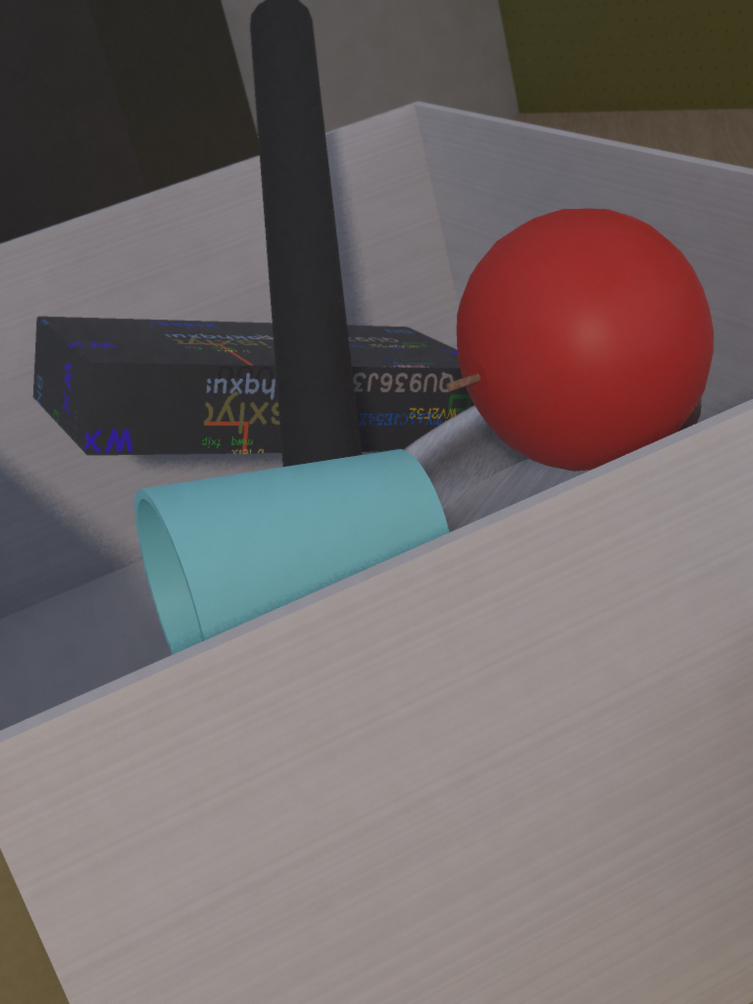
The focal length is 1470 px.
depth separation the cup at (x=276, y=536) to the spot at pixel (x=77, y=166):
54.2 inches
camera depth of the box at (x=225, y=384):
21.9 inches
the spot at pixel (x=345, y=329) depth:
19.1 inches
